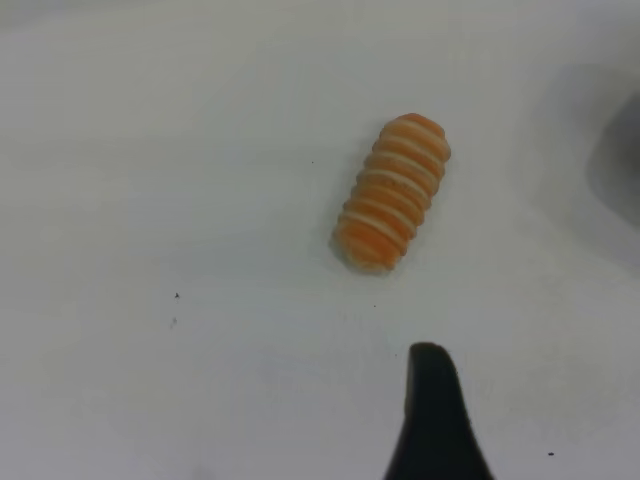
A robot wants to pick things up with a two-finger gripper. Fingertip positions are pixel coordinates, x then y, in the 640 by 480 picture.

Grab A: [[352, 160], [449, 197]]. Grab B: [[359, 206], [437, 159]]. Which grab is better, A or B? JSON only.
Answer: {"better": "A", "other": "too_narrow"}

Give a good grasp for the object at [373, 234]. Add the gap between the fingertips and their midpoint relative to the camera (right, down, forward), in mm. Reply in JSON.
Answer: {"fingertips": [[345, 175], [441, 213]], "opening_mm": 86, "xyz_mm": [56, -45, 513]}

